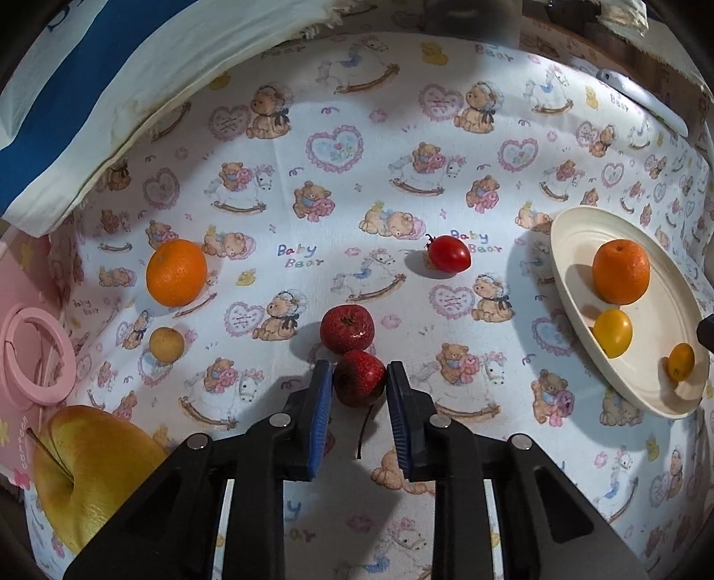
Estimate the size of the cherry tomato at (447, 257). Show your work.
Actual size ≈ 2.5 cm
Edges: (447, 273), (448, 234)
Size in the image = √((448 − 447)² + (273 − 234)²) = 39 px
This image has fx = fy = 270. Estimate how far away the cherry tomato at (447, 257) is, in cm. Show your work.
Distance from the camera = focal length × actual size / size in the image = 270 × 2.5 / 39 = 17.3 cm
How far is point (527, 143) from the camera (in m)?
0.14
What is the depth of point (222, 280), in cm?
18.8
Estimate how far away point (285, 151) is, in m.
0.15
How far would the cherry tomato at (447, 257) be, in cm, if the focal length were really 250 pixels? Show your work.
Distance from the camera = focal length × actual size / size in the image = 250 × 2.5 / 39 = 16.0 cm
